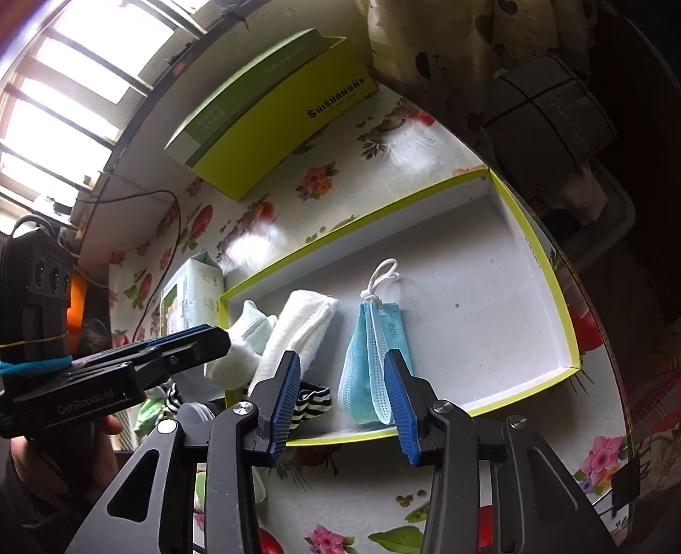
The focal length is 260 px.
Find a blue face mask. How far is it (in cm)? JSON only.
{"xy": [379, 330], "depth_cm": 16.9}
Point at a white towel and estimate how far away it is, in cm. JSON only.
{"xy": [306, 316], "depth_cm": 21.0}
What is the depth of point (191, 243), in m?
0.411
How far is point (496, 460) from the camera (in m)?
0.061
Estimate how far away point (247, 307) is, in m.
0.231
